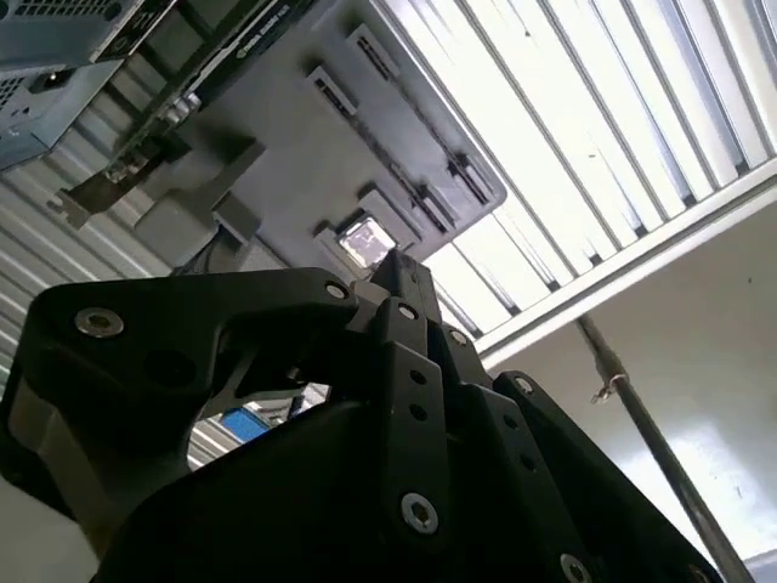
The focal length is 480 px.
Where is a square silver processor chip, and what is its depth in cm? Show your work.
Location: (366, 239)
Opposite edges: (351, 256), (382, 228)
Apparent span = √((382 - 351)² + (256 - 228)²) = 42 px
Physical span ≈ 3.3 cm
Depth = focal length · physical span / apparent span = 480 · 3.3 / 42 = 37.7 cm
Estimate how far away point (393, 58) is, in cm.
30.8
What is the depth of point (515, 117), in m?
0.338
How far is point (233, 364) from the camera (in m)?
0.093
